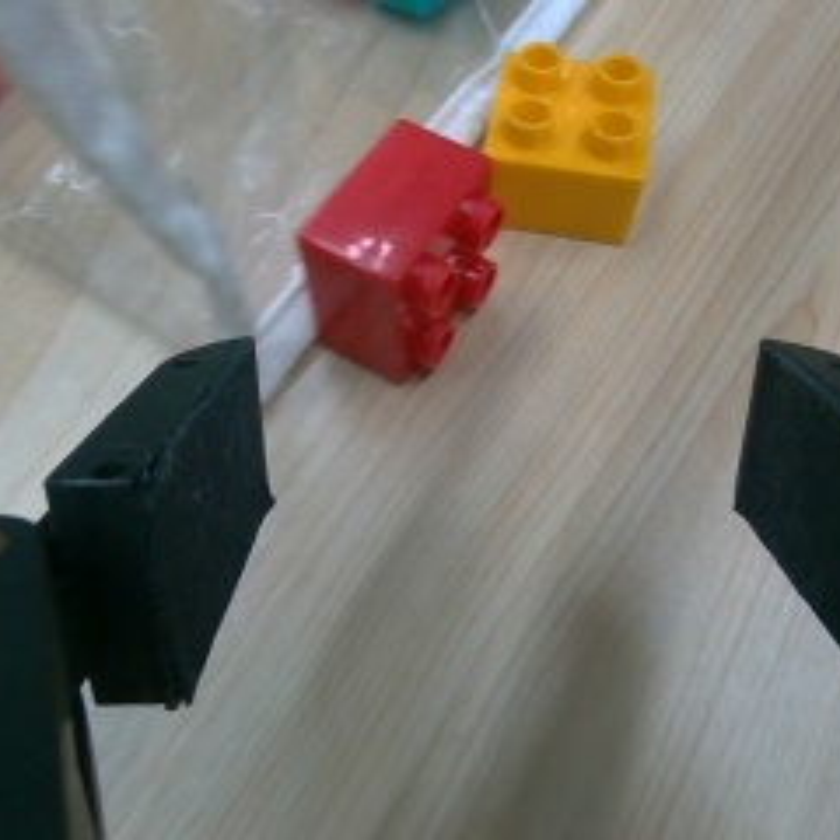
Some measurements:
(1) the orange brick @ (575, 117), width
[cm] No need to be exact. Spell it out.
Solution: three centimetres
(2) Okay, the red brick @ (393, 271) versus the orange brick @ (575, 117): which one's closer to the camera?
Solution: the red brick
